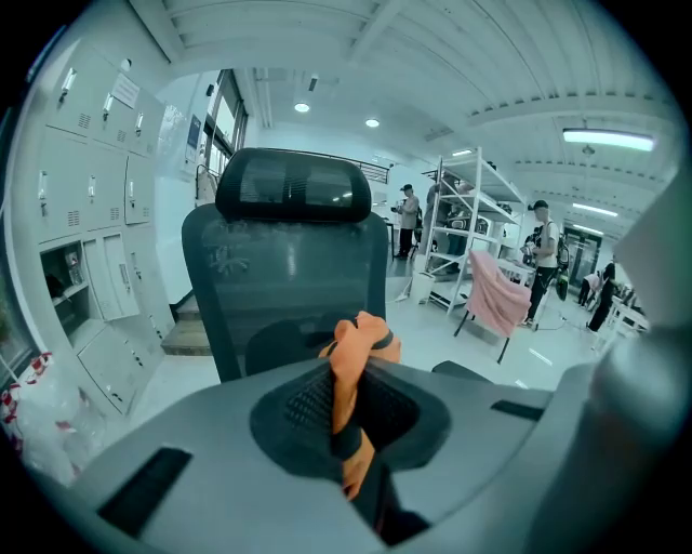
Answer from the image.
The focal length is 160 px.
1. What's the depth to the spot at (276, 250)? (Unit: mm) Digits only.
345
2. quick q: the spot at (460, 317) under 4000 mm from the cam?
Yes
3. Depth of the spot at (226, 289) from the viewer? (Unit: mm) Digits only.
297
4. How far into the scene is the spot at (260, 165), counting from the camera? (Unit: mm) Digits only.
283
5. the spot at (426, 293) further than 880 mm from cam
Yes
